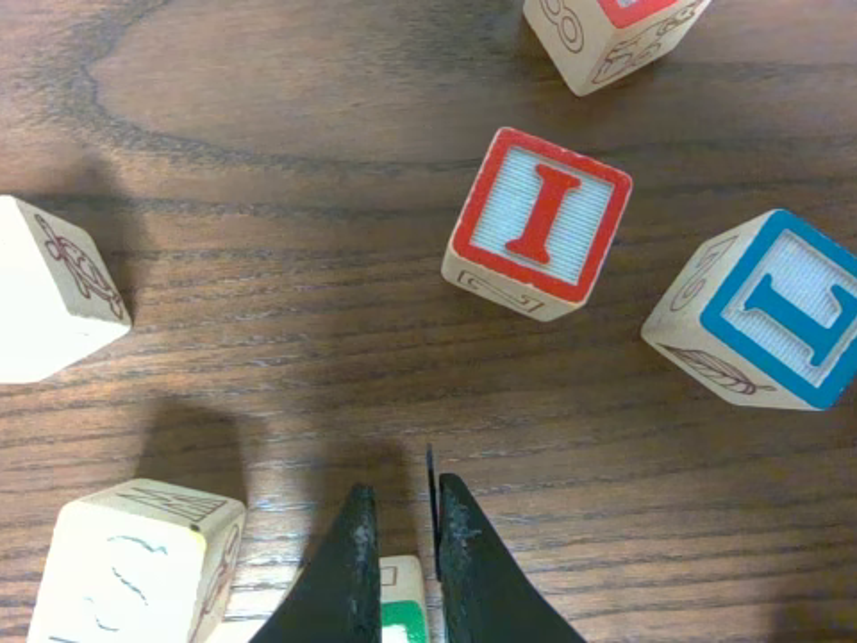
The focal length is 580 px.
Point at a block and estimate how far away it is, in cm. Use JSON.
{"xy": [775, 311], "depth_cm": 11.2}
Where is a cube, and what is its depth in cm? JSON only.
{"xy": [0, 283], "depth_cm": 11.9}
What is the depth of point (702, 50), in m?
0.151
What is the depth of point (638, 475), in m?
0.139
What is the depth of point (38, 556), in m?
0.141
